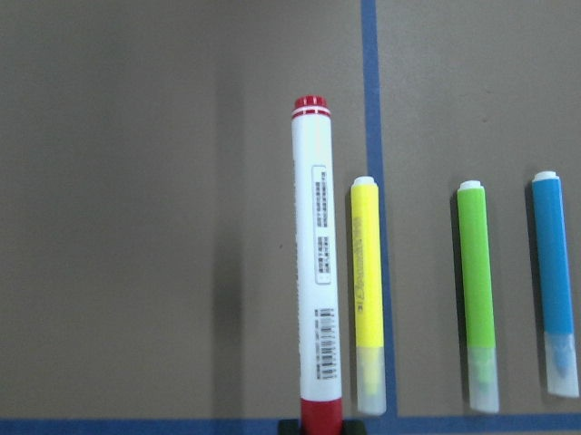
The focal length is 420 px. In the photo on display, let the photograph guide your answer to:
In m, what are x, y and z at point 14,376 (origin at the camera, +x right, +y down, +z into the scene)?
(-0.148, 0.085, 0.225)

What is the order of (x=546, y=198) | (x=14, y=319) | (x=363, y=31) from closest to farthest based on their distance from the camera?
(x=14, y=319) < (x=546, y=198) < (x=363, y=31)

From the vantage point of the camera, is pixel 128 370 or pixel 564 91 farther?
pixel 564 91

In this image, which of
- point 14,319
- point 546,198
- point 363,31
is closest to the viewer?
point 14,319

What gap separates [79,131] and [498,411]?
29.5 centimetres

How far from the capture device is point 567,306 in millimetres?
244

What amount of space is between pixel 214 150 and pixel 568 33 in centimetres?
25.5

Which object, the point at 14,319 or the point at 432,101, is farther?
the point at 432,101

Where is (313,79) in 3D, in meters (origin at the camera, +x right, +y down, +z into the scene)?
(0.015, -0.089, 0.266)

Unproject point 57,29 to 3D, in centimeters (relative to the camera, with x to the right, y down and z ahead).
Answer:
(-14.3, -11.7, 25.8)

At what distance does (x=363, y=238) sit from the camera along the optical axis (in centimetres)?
24.0

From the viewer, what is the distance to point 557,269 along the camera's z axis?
0.812ft

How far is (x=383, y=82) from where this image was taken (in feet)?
0.89

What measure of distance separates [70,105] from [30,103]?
23 millimetres

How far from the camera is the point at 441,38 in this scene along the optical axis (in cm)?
27.9

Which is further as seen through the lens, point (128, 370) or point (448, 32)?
point (448, 32)

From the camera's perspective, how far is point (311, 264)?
5.94 inches

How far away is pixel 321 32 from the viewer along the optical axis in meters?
0.27

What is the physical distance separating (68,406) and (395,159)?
0.23 m

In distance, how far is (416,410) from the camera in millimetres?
239

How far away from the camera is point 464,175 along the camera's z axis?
0.27 meters

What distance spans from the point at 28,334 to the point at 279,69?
0.693 feet
